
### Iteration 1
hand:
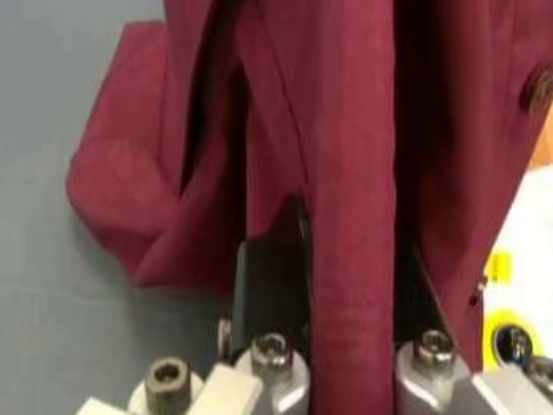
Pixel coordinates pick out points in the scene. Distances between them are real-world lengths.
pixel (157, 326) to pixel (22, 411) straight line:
12.8 cm

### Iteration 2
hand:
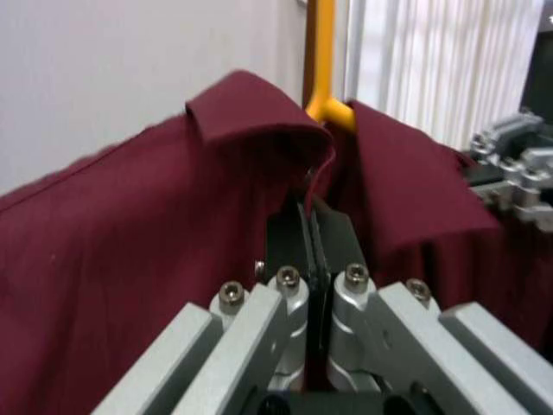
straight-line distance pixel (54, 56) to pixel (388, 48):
91.2 cm
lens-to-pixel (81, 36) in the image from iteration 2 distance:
46.0 cm
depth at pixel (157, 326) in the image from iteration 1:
47.3 cm
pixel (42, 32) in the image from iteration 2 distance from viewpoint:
42.7 cm
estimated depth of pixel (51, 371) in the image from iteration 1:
45.8 cm
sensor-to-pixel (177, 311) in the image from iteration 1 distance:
47.9 cm
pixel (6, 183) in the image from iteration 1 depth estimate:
53.6 cm
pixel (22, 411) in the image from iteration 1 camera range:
44.3 cm
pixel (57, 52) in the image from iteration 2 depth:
44.1 cm
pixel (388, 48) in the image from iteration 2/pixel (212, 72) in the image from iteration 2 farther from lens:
pixel (388, 48) in the image from iteration 2
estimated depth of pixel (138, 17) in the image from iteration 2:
52.1 cm
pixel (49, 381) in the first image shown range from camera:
45.5 cm
